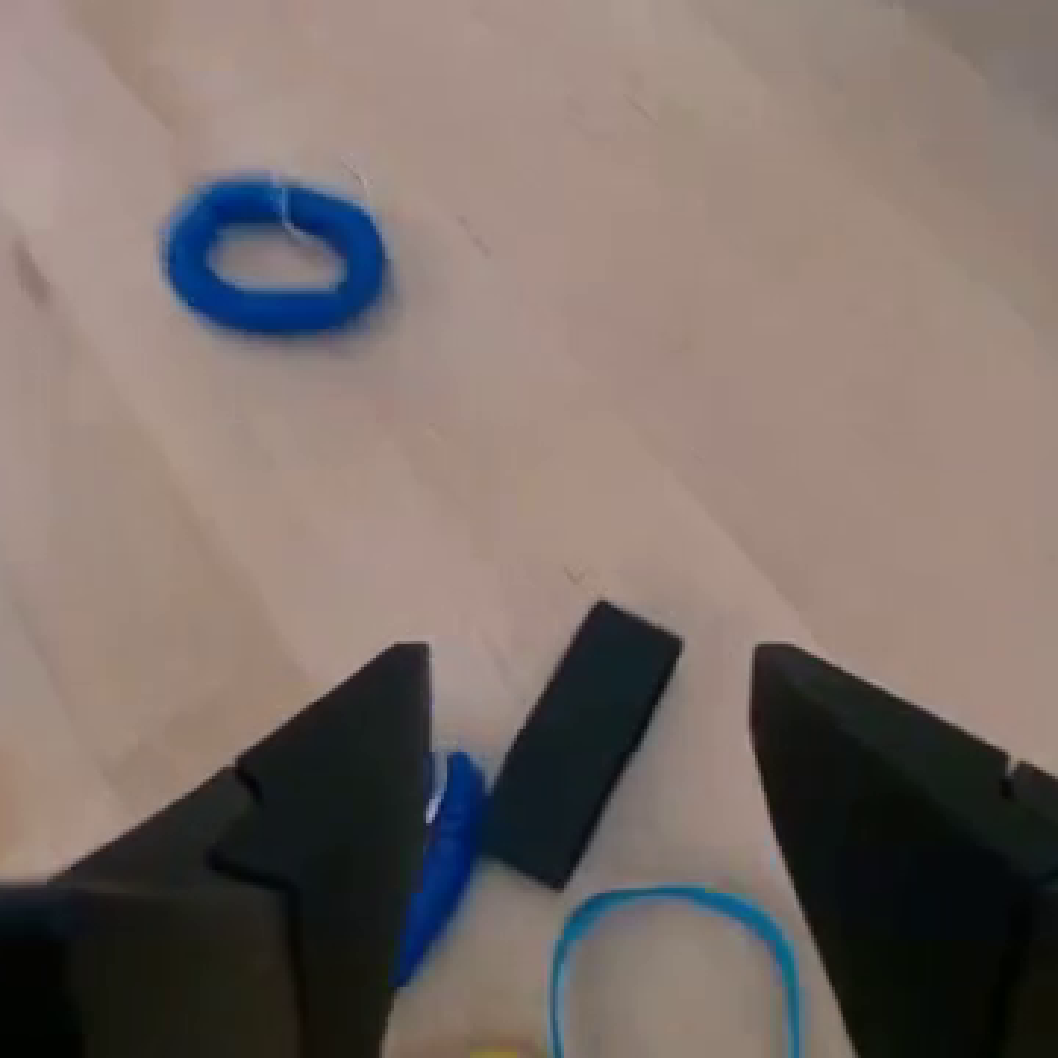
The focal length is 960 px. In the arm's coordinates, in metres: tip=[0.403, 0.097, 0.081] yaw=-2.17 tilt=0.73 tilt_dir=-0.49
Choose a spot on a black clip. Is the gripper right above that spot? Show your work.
Black clip: pixel (580, 745)
Going straight down, the gripper lands at: (608, 768)
Gap right in the image: about -0.006 m
Gap up in the image: about 0.005 m
Image right, in the arm's axes = (cos(yaw), sin(yaw)) = (cos(-2.17), sin(-2.17)) = (-0.564, -0.826)
Image up, in the arm's axes = (-sin(yaw), cos(yaw)) = (0.826, -0.564)
Move = gap right * image right + gap up * image up = -0.006 * (-0.564, -0.826) + 0.005 * (0.826, -0.564) = (0.008, 0.002) m
Goal = tip + move = (0.403, 0.097) + (0.008, 0.002) = (0.411, 0.099) m
Distance to move = sqrt(0.008^2 + 0.002^2) = 0.008 m
Lined up (within 0.02 m)? 0.008 < 0.02, so yes
